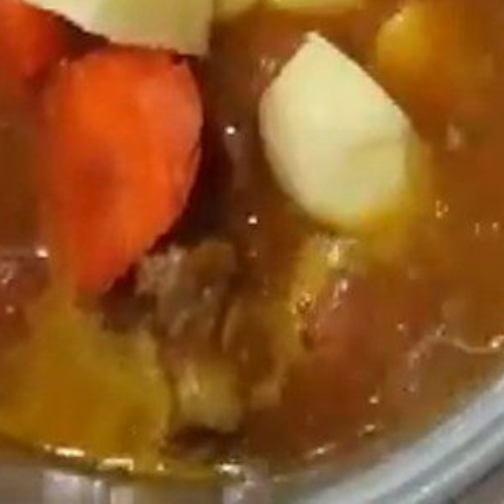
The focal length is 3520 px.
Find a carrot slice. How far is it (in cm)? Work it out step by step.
Position in the image: (117, 159)
Endpoints: (88, 294), (139, 51)
Size in the image = √((139 − 88)² + (294 − 51)²) = 248 px
Real size ≈ 4.0 cm
Distance from the camera = focal length × real size / size in the image = 3520 × 4.0 / 248 = 56.8 cm
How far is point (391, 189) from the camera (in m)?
0.56
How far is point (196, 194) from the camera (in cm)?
56.3
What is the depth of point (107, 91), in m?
0.57
